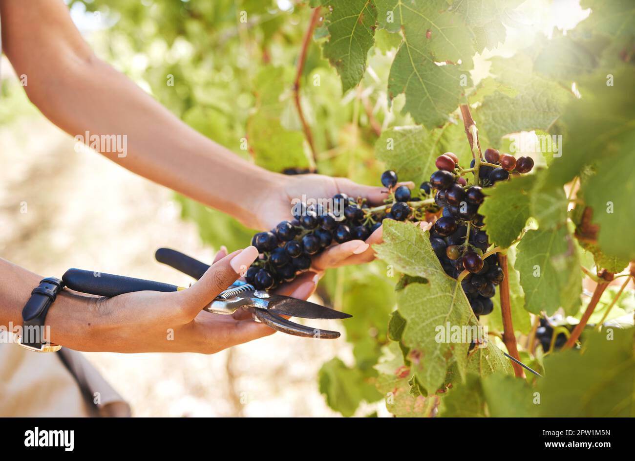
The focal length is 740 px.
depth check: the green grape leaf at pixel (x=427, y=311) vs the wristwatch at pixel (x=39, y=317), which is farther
wristwatch
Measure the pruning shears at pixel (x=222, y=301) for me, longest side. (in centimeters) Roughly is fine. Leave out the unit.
21
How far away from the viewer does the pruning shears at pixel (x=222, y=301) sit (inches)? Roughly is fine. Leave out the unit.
21
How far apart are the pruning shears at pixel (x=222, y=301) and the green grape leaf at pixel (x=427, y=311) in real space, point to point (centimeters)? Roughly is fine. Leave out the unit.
17
